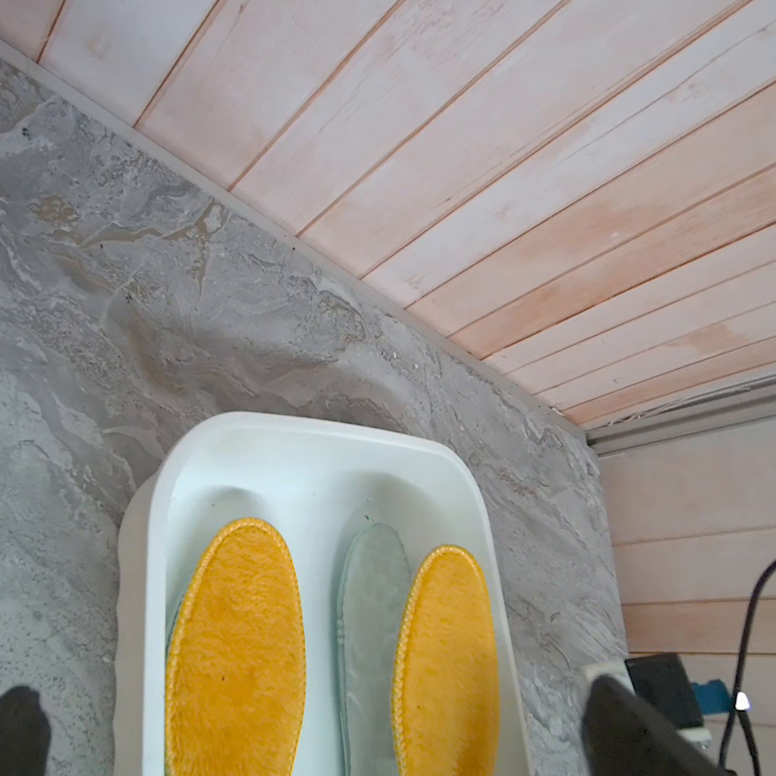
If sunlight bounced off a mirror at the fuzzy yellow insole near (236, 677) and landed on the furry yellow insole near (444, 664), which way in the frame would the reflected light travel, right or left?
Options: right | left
right
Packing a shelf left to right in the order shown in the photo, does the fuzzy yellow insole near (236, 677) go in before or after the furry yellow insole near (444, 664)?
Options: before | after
before
